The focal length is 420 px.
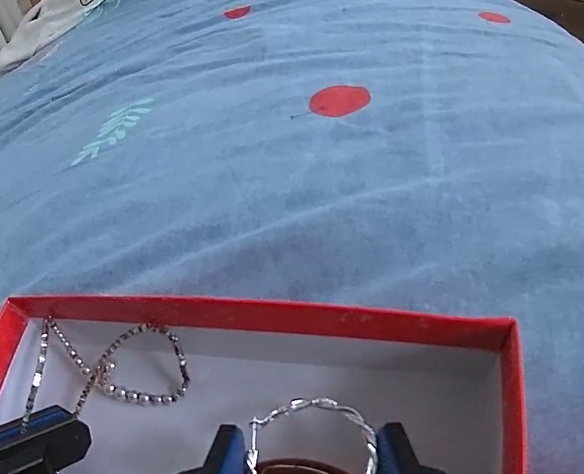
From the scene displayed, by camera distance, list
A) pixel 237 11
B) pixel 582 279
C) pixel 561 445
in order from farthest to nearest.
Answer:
pixel 237 11 → pixel 582 279 → pixel 561 445

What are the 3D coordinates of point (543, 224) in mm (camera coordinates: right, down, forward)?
(111, -11, 164)

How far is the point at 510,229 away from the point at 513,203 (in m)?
0.02

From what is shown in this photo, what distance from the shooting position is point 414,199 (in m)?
0.19

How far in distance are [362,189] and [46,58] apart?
3.197ft

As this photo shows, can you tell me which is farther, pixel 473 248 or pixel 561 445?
pixel 473 248

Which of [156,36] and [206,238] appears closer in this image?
[206,238]

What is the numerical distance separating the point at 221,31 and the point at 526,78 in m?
0.37

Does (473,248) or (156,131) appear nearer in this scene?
(473,248)

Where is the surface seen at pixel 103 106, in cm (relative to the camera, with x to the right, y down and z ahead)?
(-19.7, -14.7, 40.2)

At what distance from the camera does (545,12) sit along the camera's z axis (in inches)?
39.66

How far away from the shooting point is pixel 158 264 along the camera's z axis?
20.1 cm

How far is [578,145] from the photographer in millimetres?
204

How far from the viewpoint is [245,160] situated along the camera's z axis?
0.25 m

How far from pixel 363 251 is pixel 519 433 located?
0.340ft

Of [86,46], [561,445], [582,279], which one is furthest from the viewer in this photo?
[86,46]

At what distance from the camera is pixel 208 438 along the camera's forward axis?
13.5 centimetres

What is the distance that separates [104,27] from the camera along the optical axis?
832 mm

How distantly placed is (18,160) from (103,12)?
88.7 centimetres

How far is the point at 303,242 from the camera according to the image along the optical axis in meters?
0.19

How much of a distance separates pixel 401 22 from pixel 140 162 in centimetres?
31.5

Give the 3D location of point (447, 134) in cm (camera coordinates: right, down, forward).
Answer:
(8.8, -6.3, 22.9)

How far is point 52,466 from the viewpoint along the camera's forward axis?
0.378ft
